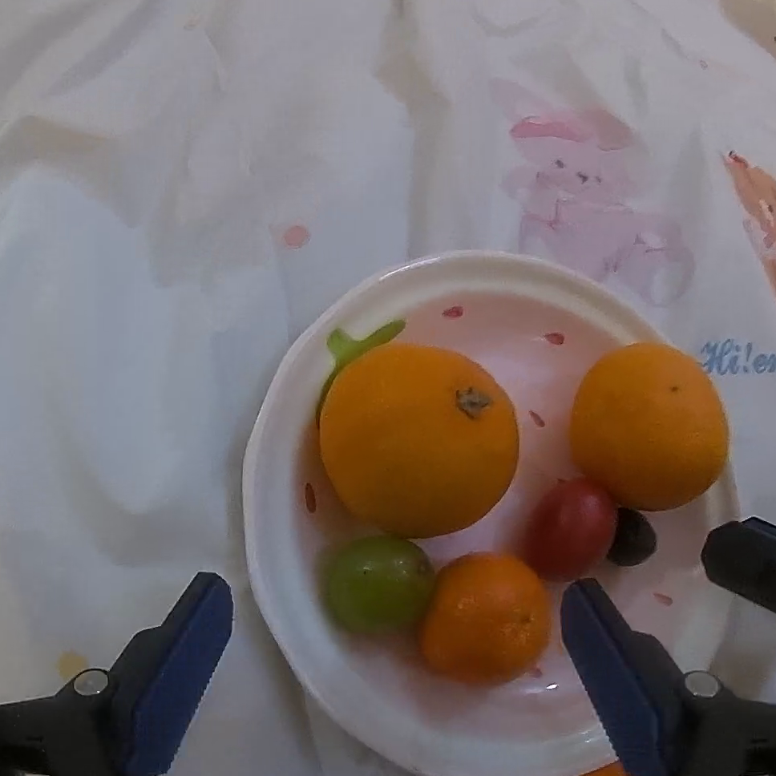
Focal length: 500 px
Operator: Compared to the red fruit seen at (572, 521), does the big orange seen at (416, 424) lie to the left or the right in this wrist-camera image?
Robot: Left
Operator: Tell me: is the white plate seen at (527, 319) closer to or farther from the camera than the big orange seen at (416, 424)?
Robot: Farther
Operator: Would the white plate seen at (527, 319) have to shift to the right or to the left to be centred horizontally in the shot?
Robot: Left
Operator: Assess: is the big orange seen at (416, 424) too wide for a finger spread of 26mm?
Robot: Yes
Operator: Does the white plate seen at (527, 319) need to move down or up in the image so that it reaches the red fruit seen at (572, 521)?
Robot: Down
